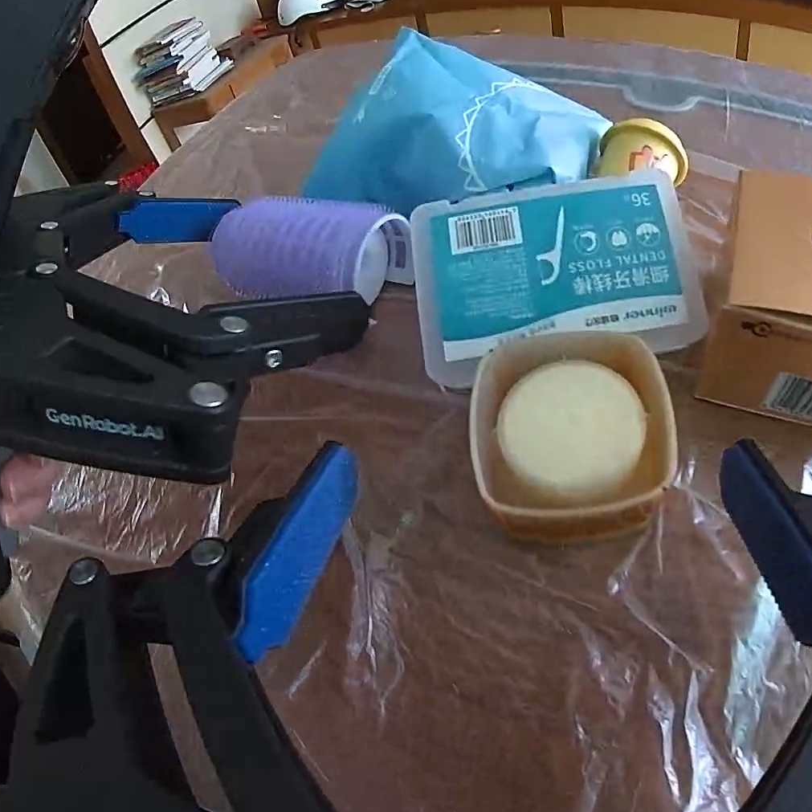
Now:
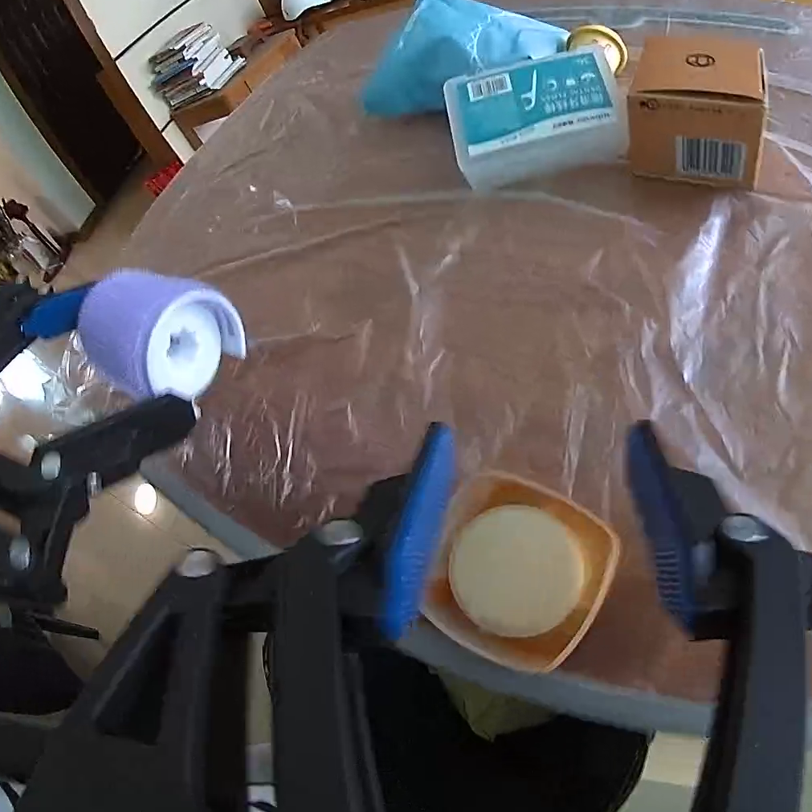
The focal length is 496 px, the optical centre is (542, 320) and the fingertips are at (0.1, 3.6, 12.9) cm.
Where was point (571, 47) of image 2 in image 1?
[614, 158]
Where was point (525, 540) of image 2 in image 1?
out of view
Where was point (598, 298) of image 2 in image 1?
[630, 626]
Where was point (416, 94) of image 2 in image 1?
[376, 191]
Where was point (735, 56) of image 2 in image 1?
out of view
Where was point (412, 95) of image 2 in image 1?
[370, 191]
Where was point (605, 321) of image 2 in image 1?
[639, 666]
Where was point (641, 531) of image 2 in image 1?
out of view
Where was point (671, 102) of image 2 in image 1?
[790, 331]
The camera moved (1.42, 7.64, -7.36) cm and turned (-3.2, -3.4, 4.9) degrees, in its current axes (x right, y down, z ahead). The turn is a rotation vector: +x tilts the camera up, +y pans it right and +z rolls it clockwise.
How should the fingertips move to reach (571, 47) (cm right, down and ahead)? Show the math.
Same point in image 1: (614, 158)
Lens distortion: too large to triangulate
Depth by eye ≈ 24.9 cm
Right of the camera ≈ 1.6 cm
Down from the camera ≈ -15.4 cm
From the fingertips = (right, down, depth) - fingertips = (1.6, -15.4, 24.9) - (0.1, 3.6, 12.9) = (1.5, -19.0, 12.0) cm
Between the fingers? no
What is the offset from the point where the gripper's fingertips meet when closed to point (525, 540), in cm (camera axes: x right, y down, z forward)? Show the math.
Same point in image 1: out of view, so can't triangulate
Depth by eye ≈ 11.1 cm
Right of the camera ≈ -0.4 cm
Down from the camera ≈ 5.3 cm
From the fingertips = (right, down, depth) - fingertips = (-0.4, 5.3, 11.1) - (0.1, 3.6, 12.9) = (-0.5, 1.7, -1.8) cm
Between the fingers? maybe
